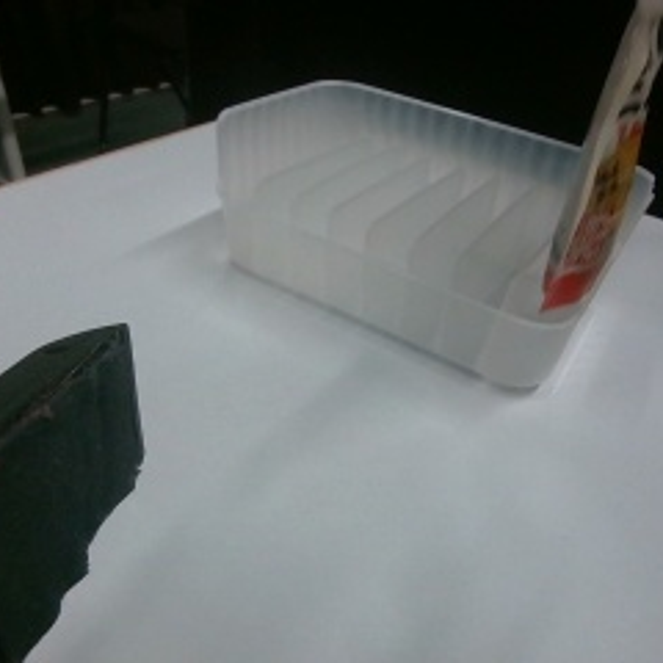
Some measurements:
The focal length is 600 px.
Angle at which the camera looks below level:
38 deg
